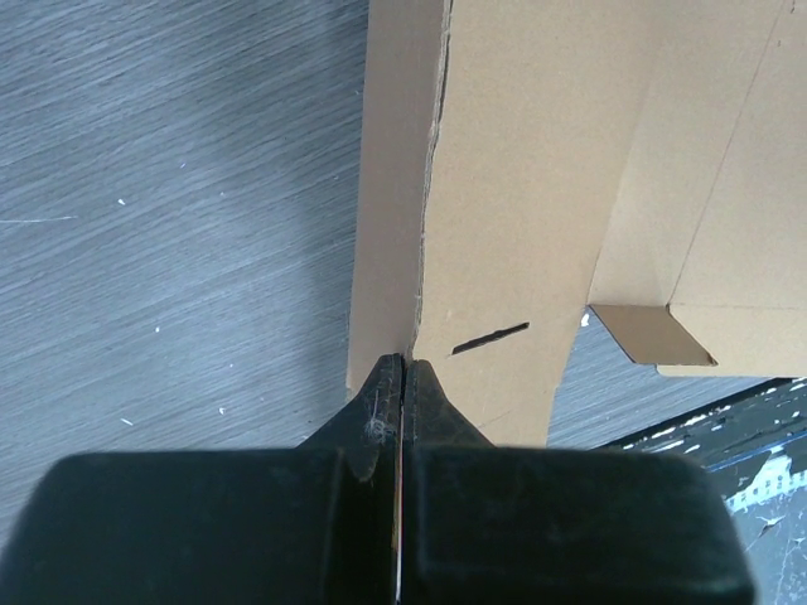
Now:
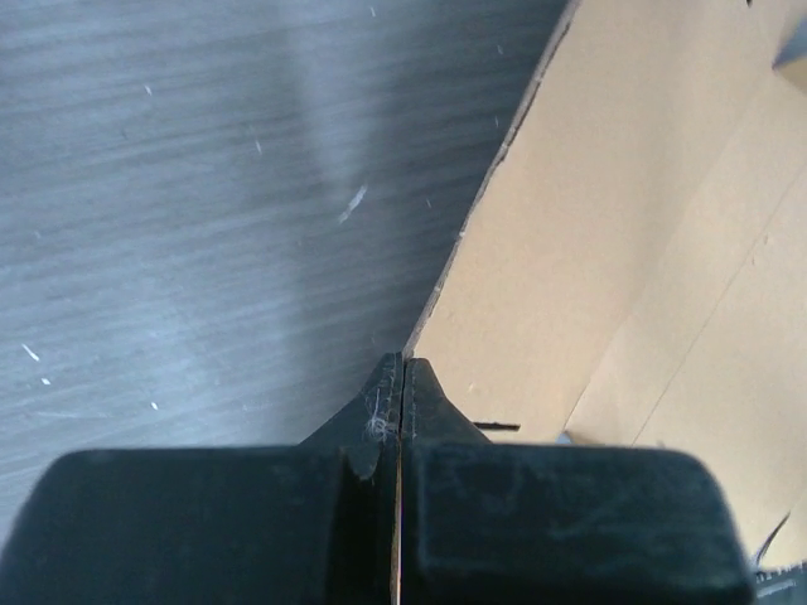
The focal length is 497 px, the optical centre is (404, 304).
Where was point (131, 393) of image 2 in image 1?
[92, 188]
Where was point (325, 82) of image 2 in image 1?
out of view
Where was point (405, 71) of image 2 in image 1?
out of view
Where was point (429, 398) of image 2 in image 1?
on the gripper
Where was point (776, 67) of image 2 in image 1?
out of view
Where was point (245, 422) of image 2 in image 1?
[227, 213]
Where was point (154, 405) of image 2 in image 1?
[120, 200]
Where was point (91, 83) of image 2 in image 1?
out of view
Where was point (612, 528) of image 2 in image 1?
on the gripper
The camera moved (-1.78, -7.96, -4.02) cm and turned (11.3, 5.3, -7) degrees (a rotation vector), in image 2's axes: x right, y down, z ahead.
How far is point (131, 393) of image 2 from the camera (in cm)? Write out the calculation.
In image 1: (92, 188)
Lens distortion: small
With the camera's turn undone = (92, 188) rotated by (-11.3, -5.3, 7) degrees = (48, 243)
Shift in y = 243 - 393 = -150 px
Pixels from centre = 243 - 304 = -61 px
Depth = (focal length * move down - pixels from centre * move ahead) / shift = (497 * (-7.96) - (-61) * (-4.02)) / (-150) = (-3956.12 - 245.22) / (-150) = -4201.34 / (-150) = 28.0 cm
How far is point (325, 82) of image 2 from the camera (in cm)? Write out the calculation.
In image 1: out of view, so can't triangulate
Depth by eye ~ 24.9 cm
